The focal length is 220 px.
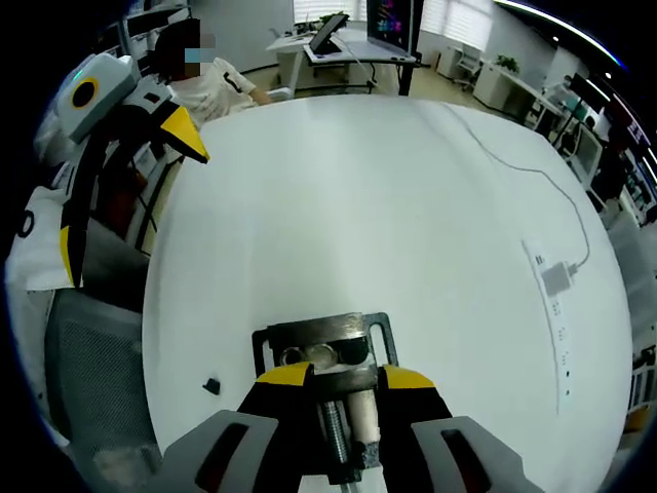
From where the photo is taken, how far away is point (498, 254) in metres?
0.24

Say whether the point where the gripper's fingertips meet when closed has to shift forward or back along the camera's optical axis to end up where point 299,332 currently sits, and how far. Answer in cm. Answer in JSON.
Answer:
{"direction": "forward", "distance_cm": 4.0}

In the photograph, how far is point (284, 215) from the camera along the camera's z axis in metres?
0.26

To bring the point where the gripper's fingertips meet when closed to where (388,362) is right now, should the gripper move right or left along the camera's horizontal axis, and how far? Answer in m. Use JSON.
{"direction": "right", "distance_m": 0.045}

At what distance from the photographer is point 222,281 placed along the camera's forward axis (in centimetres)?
22.7

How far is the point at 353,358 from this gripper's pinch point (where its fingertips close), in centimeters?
3.1

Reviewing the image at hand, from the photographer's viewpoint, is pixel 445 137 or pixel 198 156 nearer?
pixel 198 156

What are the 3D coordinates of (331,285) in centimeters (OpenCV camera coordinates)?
(-0.7, 2.5, 22.7)

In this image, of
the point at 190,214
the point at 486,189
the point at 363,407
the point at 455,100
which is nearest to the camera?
the point at 363,407

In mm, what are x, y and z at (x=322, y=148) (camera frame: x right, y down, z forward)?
(-25, -183, 320)

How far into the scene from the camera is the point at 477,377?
0.593 ft

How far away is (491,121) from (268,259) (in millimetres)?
689

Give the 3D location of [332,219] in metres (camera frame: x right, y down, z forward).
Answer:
(-0.007, -0.051, 0.261)

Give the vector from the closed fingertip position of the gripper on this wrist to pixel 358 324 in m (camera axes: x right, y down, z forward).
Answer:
(0.012, -0.012, 0.043)

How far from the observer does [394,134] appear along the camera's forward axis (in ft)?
1.12

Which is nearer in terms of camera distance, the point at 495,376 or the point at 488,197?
the point at 495,376

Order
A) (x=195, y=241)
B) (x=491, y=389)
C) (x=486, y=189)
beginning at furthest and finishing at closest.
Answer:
1. (x=486, y=189)
2. (x=195, y=241)
3. (x=491, y=389)

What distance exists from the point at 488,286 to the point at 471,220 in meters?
0.10

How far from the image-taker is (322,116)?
36.8 cm

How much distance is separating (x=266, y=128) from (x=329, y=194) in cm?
22.8

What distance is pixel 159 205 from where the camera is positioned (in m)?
1.20

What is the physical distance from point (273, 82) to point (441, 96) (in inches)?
89.89

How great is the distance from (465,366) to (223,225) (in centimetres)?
34.0

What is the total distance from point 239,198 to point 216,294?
0.455ft

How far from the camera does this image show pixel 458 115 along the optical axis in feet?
1.33

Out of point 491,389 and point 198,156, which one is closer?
point 198,156

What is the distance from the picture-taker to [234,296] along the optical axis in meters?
0.22
